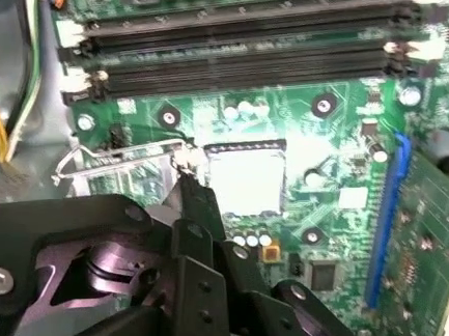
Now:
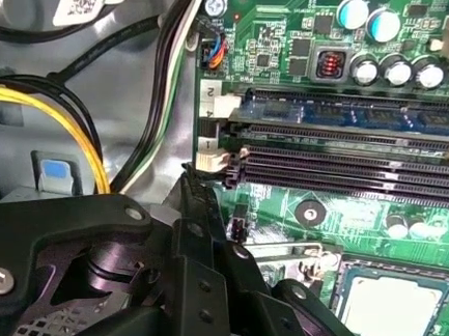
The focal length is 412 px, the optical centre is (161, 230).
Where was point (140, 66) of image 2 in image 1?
[9, 23]
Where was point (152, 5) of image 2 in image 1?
out of view
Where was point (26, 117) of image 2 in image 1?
out of view
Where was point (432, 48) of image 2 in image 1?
out of view
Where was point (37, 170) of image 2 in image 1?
out of view
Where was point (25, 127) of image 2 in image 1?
out of view
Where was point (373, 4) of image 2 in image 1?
out of view
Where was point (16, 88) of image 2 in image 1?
out of view
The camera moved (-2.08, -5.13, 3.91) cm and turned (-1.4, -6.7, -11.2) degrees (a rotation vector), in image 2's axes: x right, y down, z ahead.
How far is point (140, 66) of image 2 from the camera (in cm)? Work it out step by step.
In image 1: (9, 23)
Lens distortion: small
Corrected for the turn = (9, 23) rotated by (1.4, 6.7, 11.2) degrees = (102, -4)
Disparity in y = -4 - 66 = -70 px
Pixels from centre = -4 - 230 = -234 px
Depth = (focal length * move down - pixels from centre * move ahead) / disparity = (412 * (-5.13) - (-234) * 3.91) / (-70) = (-2113.56 - (-914.94)) / (-70) = -1198.62 / (-70) = 17.1 cm
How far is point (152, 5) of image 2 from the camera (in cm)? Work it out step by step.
In image 1: out of view, so can't triangulate
Depth by eye ≈ 15.2 cm
